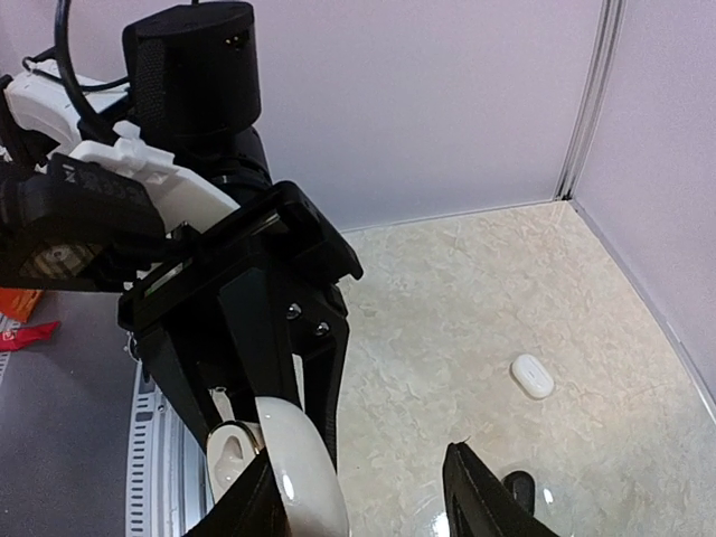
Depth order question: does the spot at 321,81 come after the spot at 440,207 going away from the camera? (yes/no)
No
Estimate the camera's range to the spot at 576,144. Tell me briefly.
Close to 66.8 cm.
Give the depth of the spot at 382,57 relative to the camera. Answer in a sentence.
The camera is 50.7 cm from the spot at 382,57.
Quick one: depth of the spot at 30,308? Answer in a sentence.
It's 56.3 cm away.
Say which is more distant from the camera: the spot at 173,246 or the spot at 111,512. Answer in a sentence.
The spot at 111,512 is more distant.
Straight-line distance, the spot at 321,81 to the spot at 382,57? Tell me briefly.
approx 9.7 cm
